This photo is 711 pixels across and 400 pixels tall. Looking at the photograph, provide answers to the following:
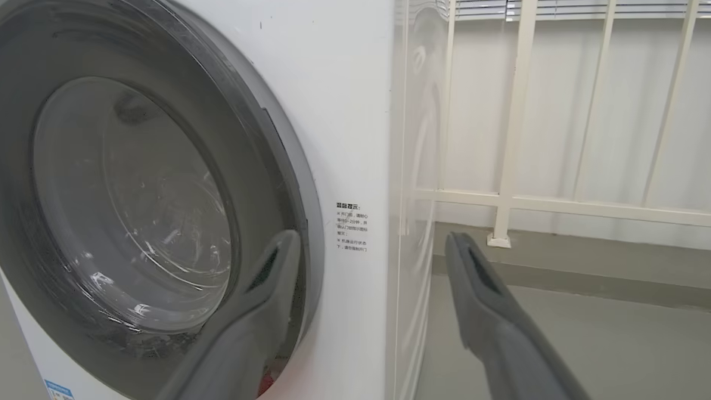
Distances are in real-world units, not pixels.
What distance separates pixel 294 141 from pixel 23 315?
571 mm

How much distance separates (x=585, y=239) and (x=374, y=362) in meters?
1.201

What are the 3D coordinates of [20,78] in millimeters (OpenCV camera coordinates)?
(-354, -129, 386)

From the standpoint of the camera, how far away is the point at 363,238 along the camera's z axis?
33.6 centimetres

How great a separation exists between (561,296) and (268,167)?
1.066 m

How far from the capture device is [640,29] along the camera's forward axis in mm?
1050

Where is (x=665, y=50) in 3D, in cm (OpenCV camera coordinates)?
(89.5, -43.5, 104.6)

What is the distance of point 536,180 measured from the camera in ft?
4.058

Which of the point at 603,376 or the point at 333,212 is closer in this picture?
the point at 333,212

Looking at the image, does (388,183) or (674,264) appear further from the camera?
(674,264)

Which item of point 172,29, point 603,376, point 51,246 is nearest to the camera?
point 172,29

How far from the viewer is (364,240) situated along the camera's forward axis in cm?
33.7

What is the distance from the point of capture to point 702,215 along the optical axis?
3.488 feet

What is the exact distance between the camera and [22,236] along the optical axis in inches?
18.54

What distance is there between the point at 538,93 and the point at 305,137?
108.3 cm

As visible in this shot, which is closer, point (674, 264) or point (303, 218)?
point (303, 218)

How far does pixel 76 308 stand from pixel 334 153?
43.3 centimetres

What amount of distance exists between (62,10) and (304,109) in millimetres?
239

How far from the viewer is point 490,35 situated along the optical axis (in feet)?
3.826

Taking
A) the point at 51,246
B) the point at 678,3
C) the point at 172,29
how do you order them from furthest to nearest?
the point at 678,3
the point at 51,246
the point at 172,29

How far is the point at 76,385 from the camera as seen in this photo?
22.60 inches

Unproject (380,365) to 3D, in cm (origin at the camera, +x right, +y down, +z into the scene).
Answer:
(2.4, 17.1, 37.5)

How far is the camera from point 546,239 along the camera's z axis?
50.62 inches
